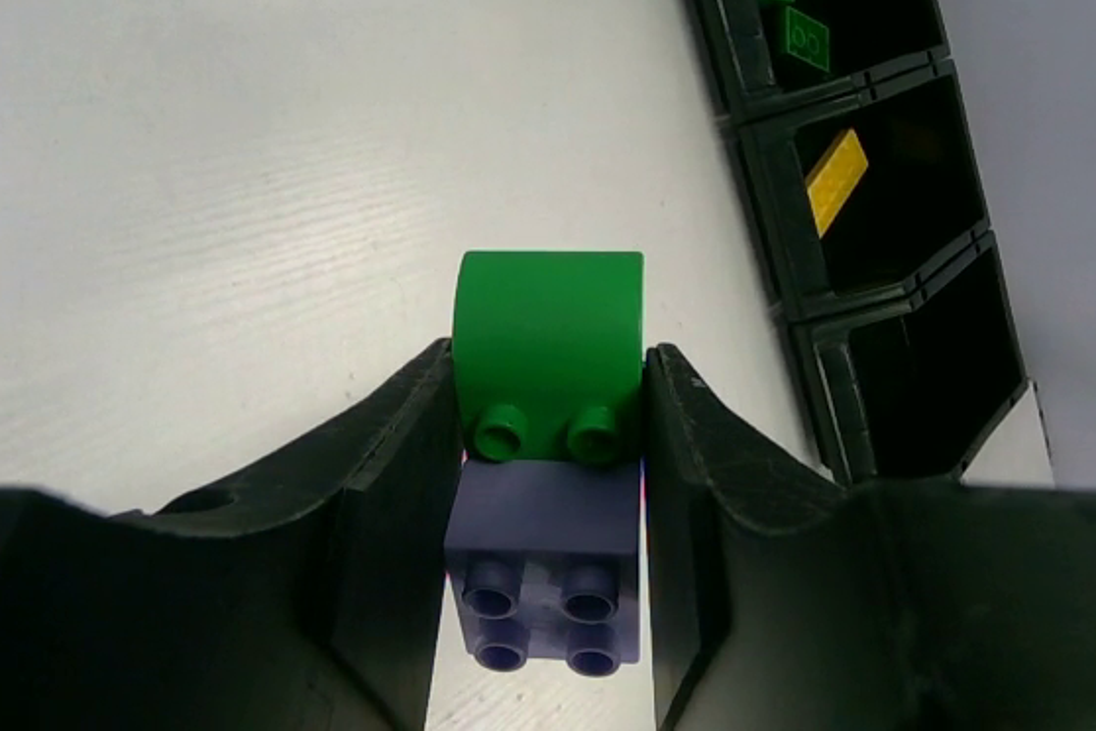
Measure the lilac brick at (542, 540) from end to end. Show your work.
Actual span ≈ 3.4 cm
Opposite edges: (542, 462), (542, 657)
Span in the image = 657 - 462 = 195 px
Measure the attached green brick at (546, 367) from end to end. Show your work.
Actual span ≈ 3.4 cm
Opposite edges: (544, 459), (550, 255)
Span in the image = √((550 - 544)² + (459 - 255)²) = 204 px
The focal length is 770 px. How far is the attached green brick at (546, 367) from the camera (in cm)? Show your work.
Depth = focal length · actual span / span in the image = 770 · 3.4 / 204 = 12.8 cm
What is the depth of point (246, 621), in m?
0.06
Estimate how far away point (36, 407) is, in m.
0.23
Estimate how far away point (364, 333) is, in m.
0.30
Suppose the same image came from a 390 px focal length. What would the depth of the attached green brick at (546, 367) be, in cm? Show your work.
Depth = focal length · actual span / span in the image = 390 · 3.4 / 204 = 6.5 cm
